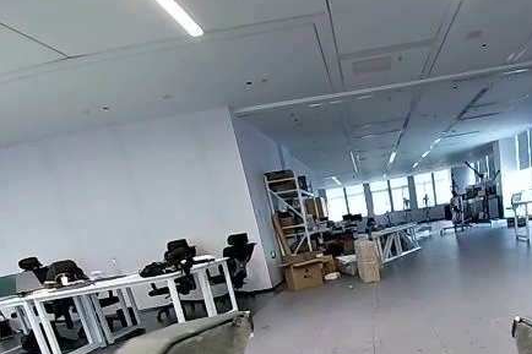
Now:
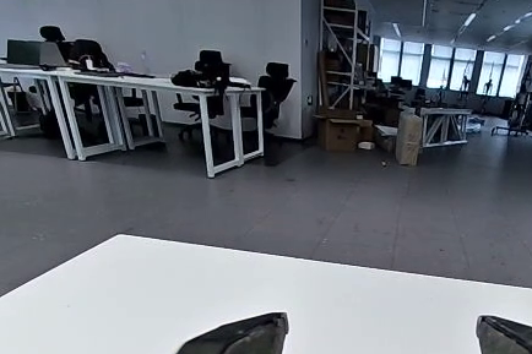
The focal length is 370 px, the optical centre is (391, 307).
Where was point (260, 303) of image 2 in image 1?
out of view
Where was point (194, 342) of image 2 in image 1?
on the gripper
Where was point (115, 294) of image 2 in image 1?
out of view
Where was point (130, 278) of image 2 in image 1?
out of view
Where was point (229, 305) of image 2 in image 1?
out of view
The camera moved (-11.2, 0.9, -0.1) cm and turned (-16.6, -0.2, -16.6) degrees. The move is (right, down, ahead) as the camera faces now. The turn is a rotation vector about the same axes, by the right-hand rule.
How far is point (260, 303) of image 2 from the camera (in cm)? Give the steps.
In image 1: out of view, so can't triangulate
Depth ≈ 38.0 cm
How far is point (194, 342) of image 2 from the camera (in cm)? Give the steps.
In image 1: it moves with the camera, so can't triangulate
Depth ≈ 7.2 cm
